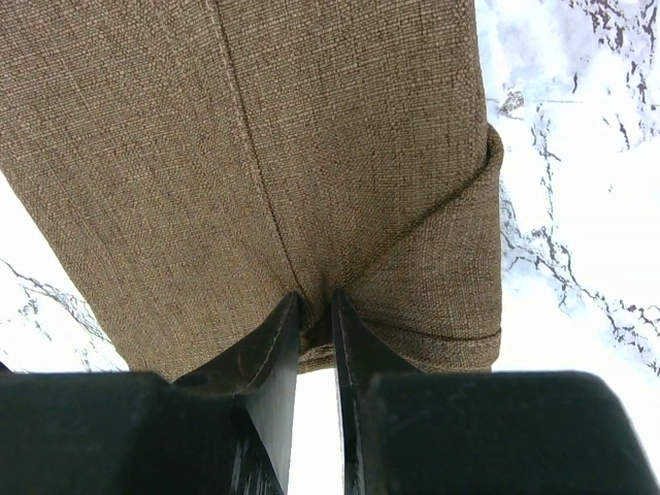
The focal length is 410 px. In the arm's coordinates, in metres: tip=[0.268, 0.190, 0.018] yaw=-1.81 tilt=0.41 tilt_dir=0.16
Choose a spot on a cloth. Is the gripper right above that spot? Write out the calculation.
Cloth: pixel (211, 159)
Where the gripper would land: (316, 303)
Error right in the image ≈ -0.030 m
Error up in the image ≈ 0.053 m
Image right, in the arm's axes = (cos(yaw), sin(yaw)) = (cos(-1.81), sin(-1.81)) = (-0.237, -0.972)
Image up, in the arm's axes = (-sin(yaw), cos(yaw)) = (0.972, -0.237)
Move = error right × image right + error up × image up = -0.030 × (-0.237, -0.972) + 0.053 × (0.972, -0.237) = (0.059, 0.017) m
Goal = tip + move = (0.268, 0.190) + (0.059, 0.017) = (0.327, 0.207) m
Length of the move = √(0.059² + 0.017²) = 0.061 m
Lined up (within 0.02 m)? 0.061 ≥ 0.02, so no
